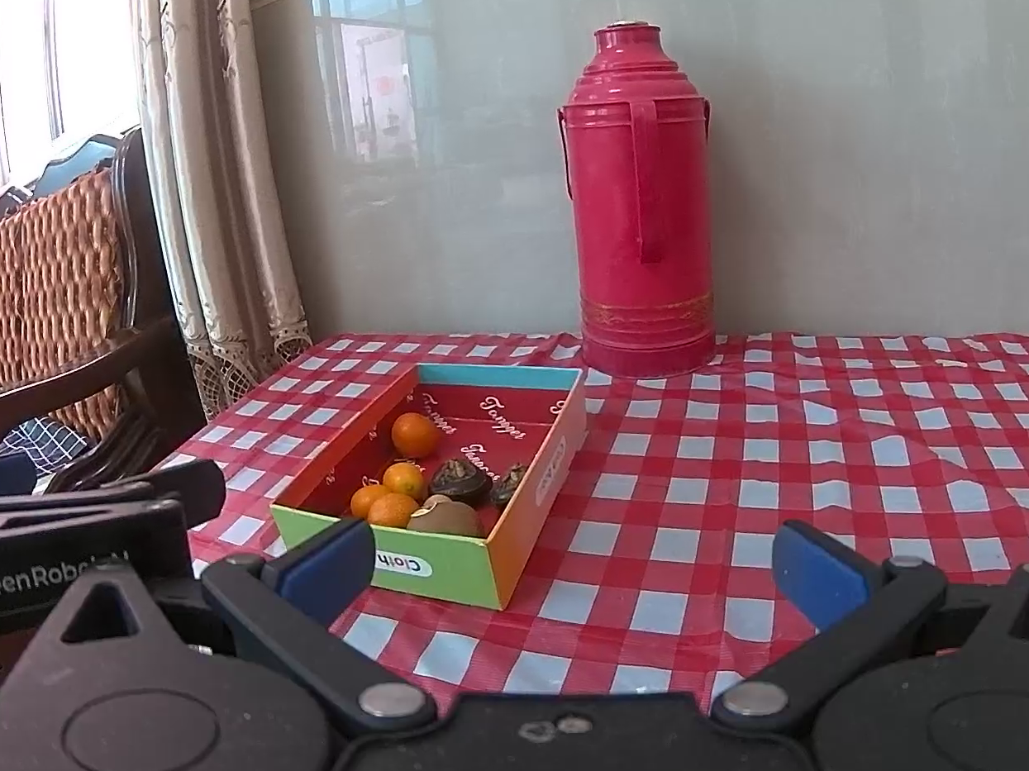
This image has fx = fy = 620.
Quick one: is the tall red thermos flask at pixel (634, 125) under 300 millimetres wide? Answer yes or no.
yes
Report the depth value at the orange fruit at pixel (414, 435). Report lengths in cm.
approximately 50.5 centimetres
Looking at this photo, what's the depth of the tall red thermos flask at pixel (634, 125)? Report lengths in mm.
approximately 510 millimetres
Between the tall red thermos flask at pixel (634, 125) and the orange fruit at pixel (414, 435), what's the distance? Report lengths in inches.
approximately 13.0 inches
